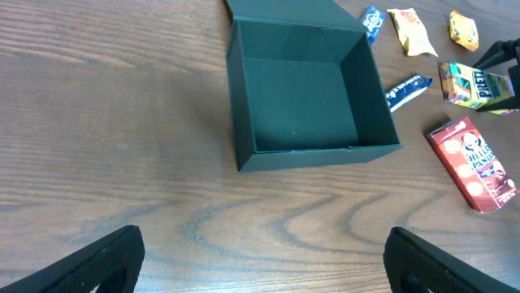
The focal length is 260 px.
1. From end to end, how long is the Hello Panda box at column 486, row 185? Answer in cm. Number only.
14.5
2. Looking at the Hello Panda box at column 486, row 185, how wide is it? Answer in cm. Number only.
7.5
